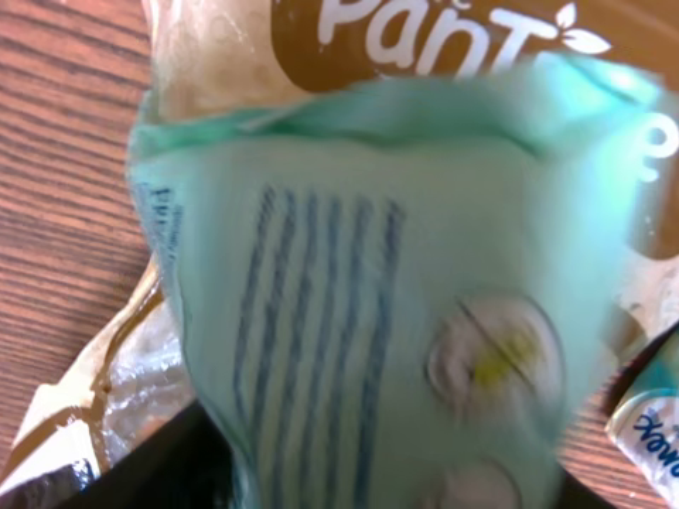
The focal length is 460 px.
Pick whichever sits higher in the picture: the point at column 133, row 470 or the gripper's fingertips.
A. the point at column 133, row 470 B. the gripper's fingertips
B
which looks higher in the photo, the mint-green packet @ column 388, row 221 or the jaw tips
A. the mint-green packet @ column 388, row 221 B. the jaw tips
A
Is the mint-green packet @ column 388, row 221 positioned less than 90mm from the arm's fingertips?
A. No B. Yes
B
